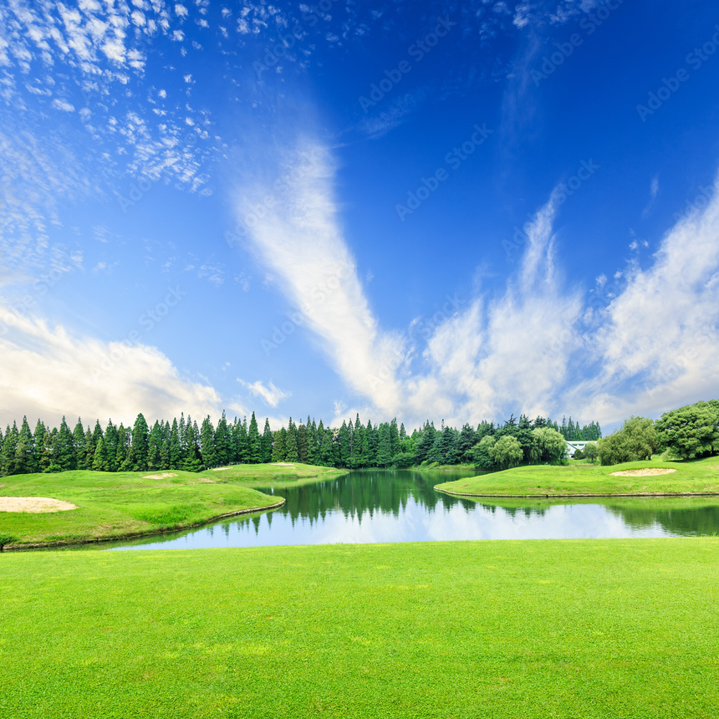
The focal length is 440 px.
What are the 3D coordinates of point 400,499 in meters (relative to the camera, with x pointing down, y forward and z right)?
(18.23, 59.05, 5.17)

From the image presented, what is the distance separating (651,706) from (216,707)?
6099 mm

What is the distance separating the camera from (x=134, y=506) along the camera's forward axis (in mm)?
39730

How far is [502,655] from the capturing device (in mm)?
7872

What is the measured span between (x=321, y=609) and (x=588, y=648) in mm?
5245

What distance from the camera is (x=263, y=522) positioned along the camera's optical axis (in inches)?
1647

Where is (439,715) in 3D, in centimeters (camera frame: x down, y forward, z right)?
(485, 636, 108)

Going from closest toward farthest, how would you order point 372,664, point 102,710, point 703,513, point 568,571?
point 102,710 → point 372,664 → point 568,571 → point 703,513

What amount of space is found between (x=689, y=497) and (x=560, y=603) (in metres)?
50.1

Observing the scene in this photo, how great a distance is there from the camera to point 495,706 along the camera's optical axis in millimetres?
6540

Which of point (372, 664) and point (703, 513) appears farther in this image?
point (703, 513)

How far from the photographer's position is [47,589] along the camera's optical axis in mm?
11896

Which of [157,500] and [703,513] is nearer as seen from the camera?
[703,513]

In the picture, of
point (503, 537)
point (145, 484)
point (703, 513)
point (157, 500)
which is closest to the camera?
point (503, 537)

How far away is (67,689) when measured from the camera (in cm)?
693

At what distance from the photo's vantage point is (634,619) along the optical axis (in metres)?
9.34

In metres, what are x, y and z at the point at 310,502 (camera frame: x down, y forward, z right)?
(18.24, 57.43, -6.32)

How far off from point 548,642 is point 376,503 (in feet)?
159

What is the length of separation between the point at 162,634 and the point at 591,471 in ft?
246

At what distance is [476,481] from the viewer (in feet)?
224

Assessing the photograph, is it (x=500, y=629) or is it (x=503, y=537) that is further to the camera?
(x=503, y=537)

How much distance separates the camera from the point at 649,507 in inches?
1694

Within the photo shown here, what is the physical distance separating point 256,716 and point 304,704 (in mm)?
677
